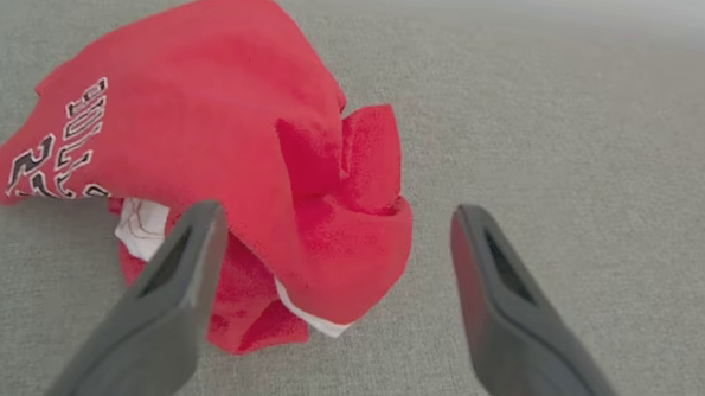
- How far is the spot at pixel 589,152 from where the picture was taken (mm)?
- 343 mm
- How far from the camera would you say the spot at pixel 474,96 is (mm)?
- 347 mm
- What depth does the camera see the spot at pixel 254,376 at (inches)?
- 9.4 in
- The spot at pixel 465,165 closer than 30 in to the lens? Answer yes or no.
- yes
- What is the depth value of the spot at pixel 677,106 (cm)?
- 39.3 cm
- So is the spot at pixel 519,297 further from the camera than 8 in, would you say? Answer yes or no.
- no
